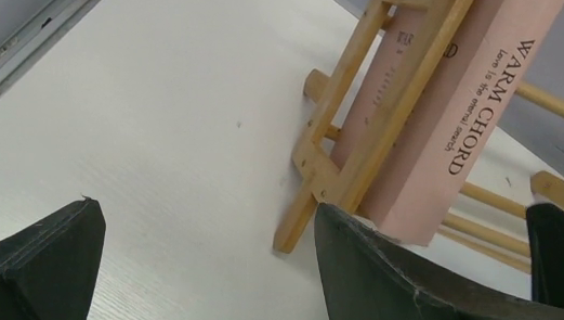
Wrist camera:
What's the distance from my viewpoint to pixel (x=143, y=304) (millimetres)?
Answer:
Approx. 387 millimetres
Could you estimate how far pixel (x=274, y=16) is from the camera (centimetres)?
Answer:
Approx. 57.1 centimetres
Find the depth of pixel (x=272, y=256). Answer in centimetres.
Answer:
Approx. 45.7 centimetres
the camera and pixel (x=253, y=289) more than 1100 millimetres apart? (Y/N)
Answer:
N
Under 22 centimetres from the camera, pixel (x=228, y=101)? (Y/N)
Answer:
N
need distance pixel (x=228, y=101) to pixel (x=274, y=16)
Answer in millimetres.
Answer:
Approx. 140 millimetres
